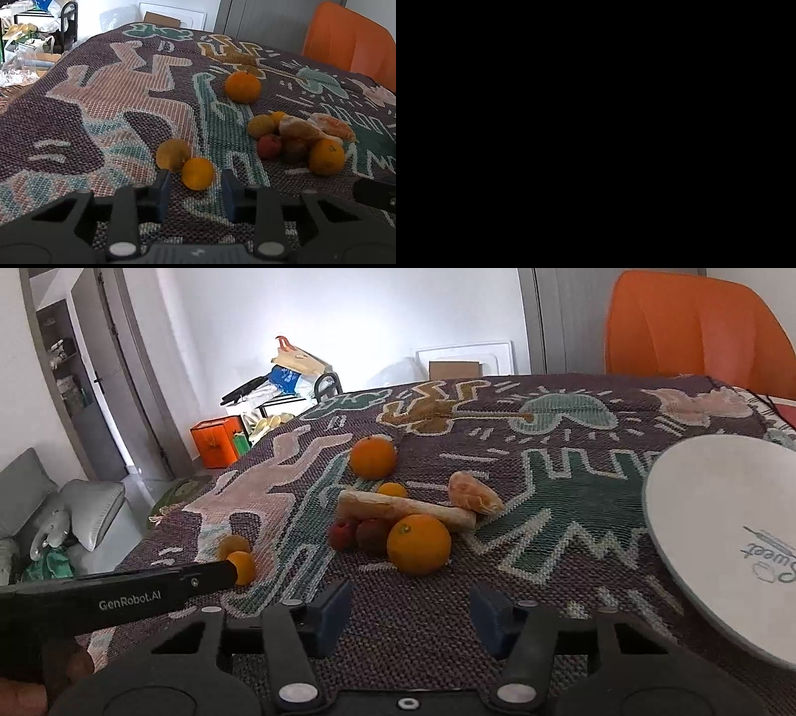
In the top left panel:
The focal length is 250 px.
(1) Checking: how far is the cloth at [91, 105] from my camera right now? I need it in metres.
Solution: 0.234 metres.
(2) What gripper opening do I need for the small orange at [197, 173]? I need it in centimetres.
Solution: 2.5 centimetres.
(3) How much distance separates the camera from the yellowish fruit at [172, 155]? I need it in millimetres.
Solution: 186 millimetres.
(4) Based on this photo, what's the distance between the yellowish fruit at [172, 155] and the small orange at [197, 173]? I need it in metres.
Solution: 0.024 metres.
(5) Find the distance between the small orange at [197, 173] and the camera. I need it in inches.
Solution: 7.0 inches.
